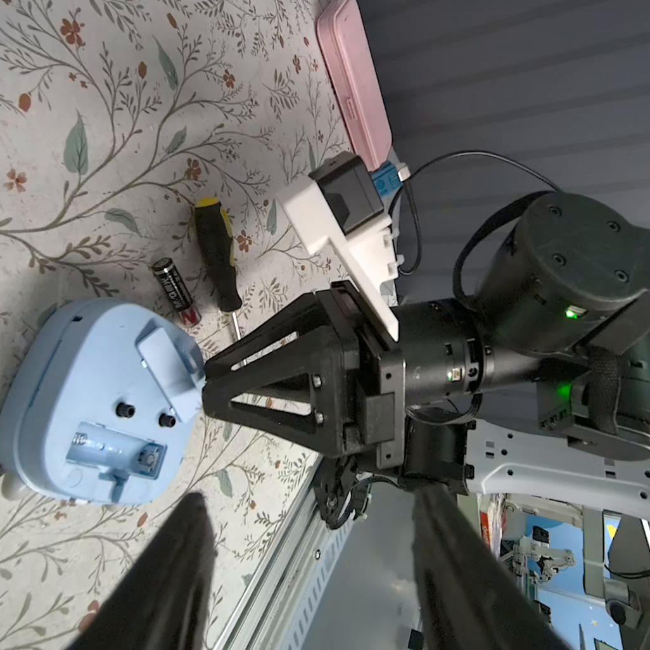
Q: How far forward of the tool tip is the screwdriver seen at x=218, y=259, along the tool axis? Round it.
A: 21cm
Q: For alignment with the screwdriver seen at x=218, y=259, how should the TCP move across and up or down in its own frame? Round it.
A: 6cm to the left; 4cm down
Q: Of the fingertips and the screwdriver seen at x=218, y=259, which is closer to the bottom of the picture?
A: the fingertips
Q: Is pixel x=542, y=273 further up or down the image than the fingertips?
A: up
